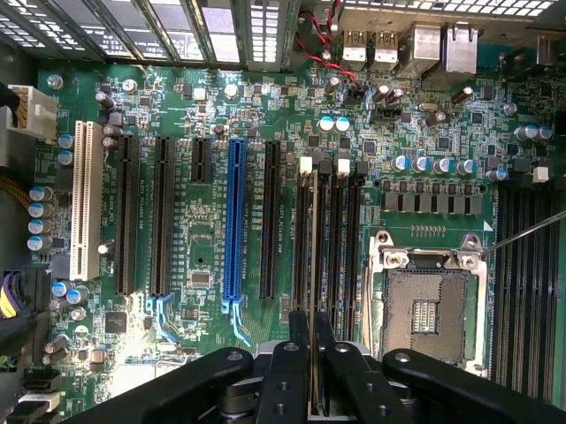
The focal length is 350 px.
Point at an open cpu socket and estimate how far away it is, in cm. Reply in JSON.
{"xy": [430, 306], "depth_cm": 20.9}
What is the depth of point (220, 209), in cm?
20.4
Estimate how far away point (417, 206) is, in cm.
20.5
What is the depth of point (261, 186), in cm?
20.6
